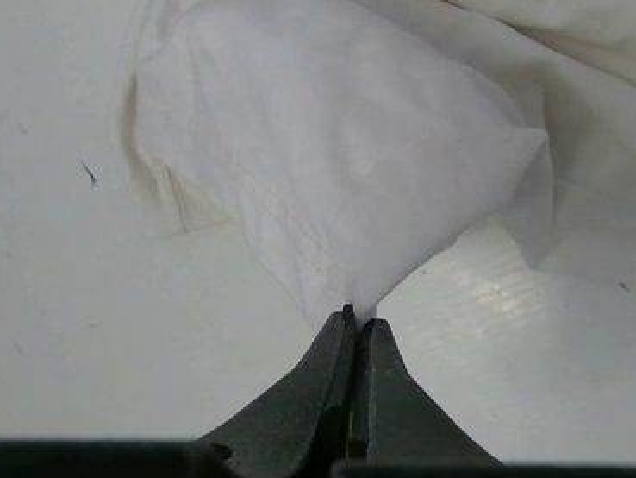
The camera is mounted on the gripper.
**Question:** Can you measure pixel x=243, y=128 to the white fabric near x=359, y=247? Tell me briefly.
**Answer:** ~6.6 cm

**Question:** Give me the range from the camera to pixel x=293, y=420. Tell me briefly.
**Answer:** It's roughly 8.7 cm from the lens.

**Question:** I want to know how far the white fabric near x=359, y=247 is from the camera. Tell me briefly.
**Answer:** 16.5 cm, roughly.

